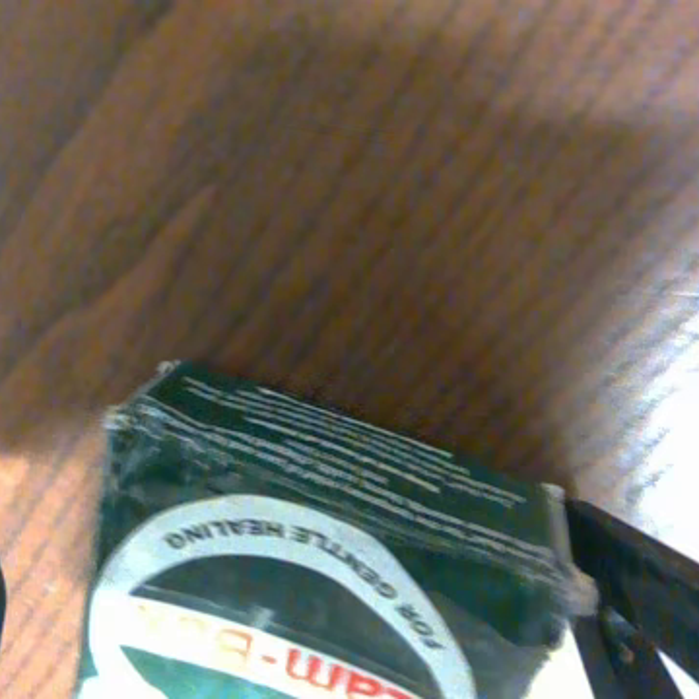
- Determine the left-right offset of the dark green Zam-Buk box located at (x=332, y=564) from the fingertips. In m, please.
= right by 0.01
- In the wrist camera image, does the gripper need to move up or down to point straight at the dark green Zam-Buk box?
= up
